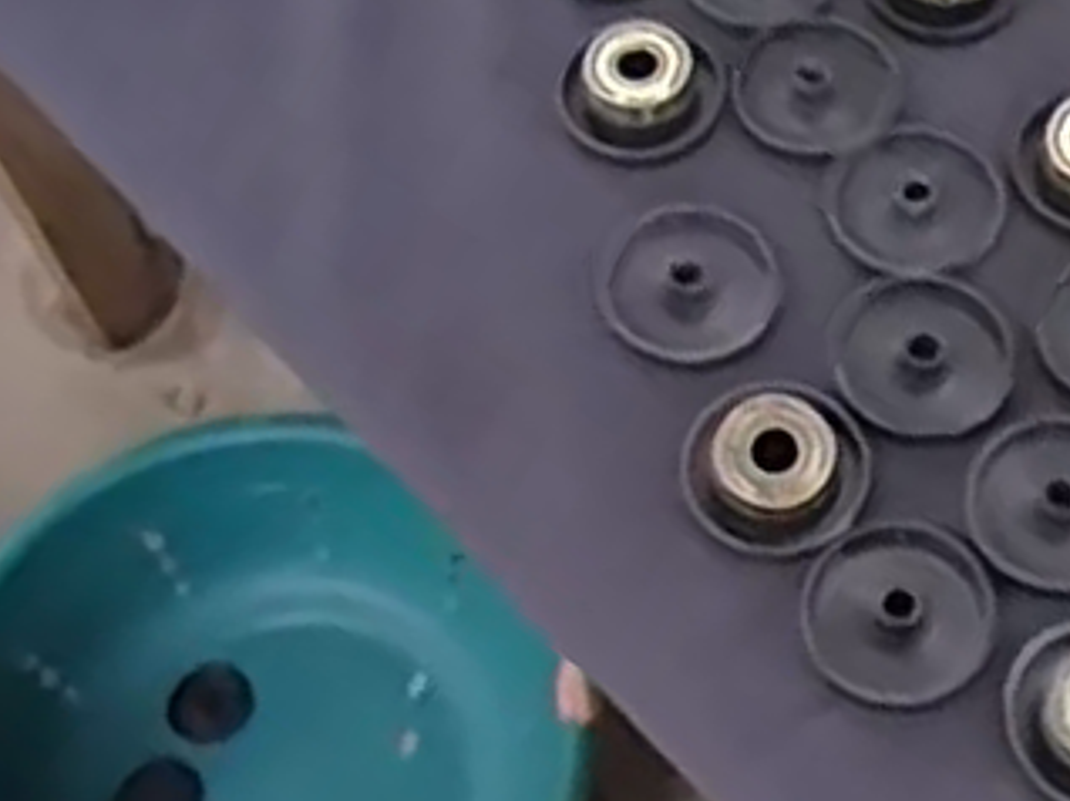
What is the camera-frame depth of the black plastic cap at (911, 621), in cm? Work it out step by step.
Edges: (802, 620), (995, 620)
Real span parallel to the image plane ~ 3.4 cm
Apparent span = 995 - 802 = 193 px
Focal length ~ 2050 px
Depth = focal length * real span / apparent span = 2050 * 3.4 / 193 = 36.1 cm
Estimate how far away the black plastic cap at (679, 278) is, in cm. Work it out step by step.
Edges: (600, 288), (780, 288)
Real span parallel to the image plane ~ 3.6 cm
Apparent span = 780 - 600 = 180 px
Depth = focal length * real span / apparent span = 2050 * 3.6 / 180 = 41.0 cm
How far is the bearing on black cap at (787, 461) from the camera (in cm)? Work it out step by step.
Edges: (684, 470), (868, 470)
Real span parallel to the image plane ~ 3.3 cm
Apparent span = 868 - 684 = 184 px
Depth = focal length * real span / apparent span = 2050 * 3.3 / 184 = 36.8 cm
